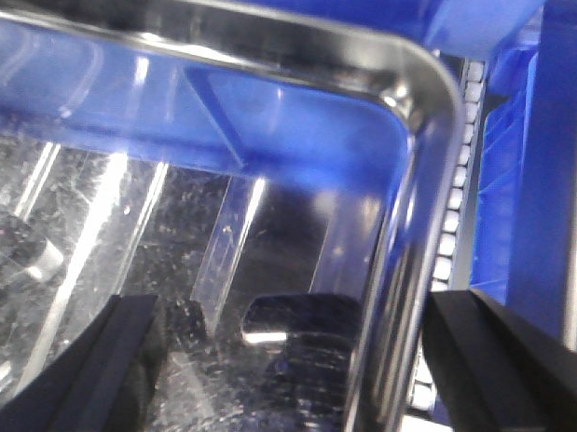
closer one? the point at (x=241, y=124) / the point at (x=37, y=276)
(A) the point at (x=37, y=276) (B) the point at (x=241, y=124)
B
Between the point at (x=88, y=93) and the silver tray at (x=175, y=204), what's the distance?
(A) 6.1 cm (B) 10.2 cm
A
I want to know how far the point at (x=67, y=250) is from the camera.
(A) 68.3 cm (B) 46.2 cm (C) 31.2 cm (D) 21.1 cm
D
